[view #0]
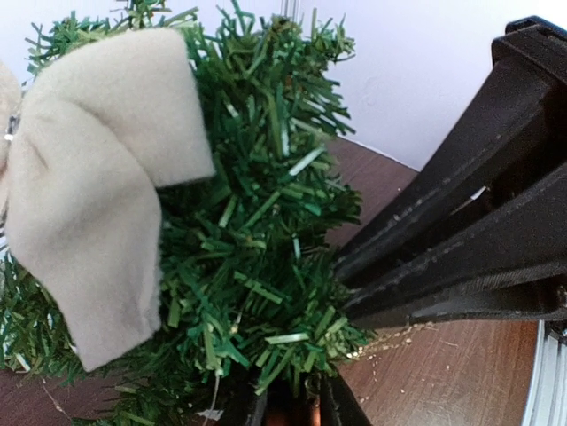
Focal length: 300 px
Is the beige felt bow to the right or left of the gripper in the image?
left
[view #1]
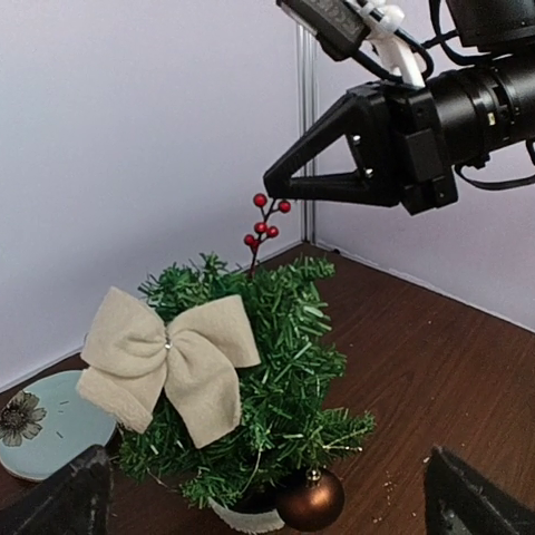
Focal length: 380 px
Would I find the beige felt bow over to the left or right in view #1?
left
